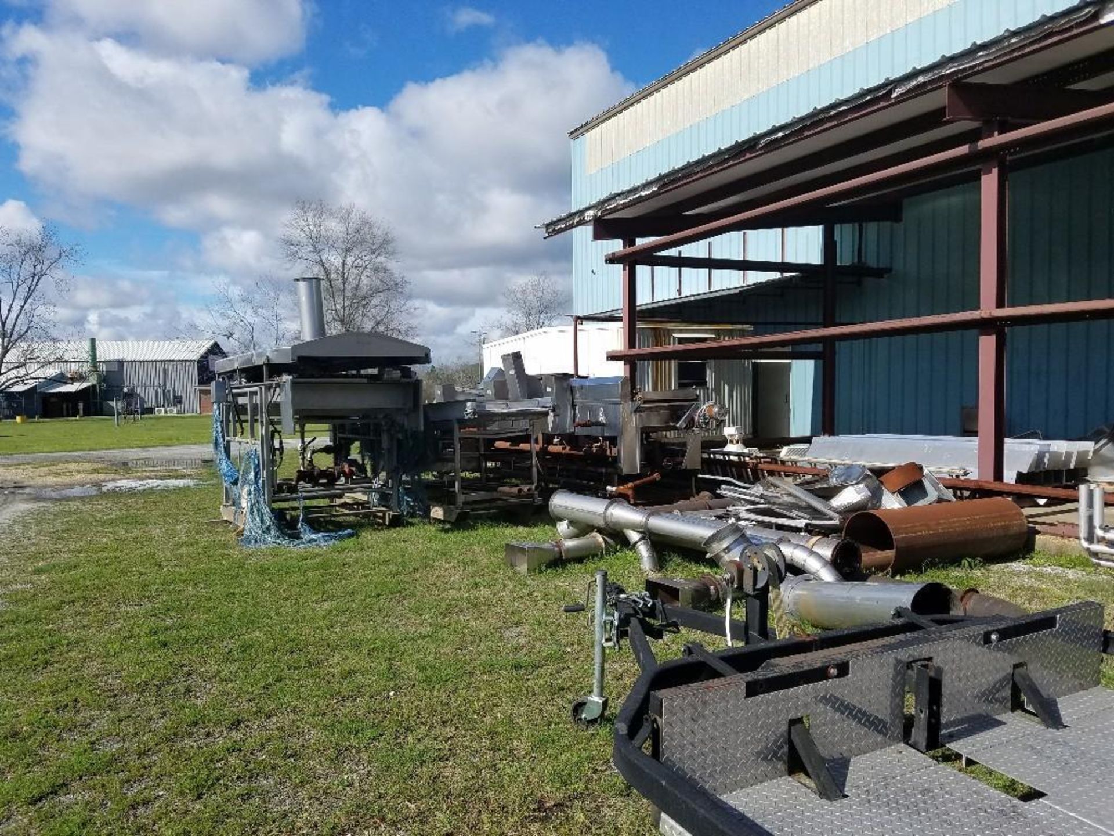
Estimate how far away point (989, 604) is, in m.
3.68
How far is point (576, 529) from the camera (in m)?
8.15
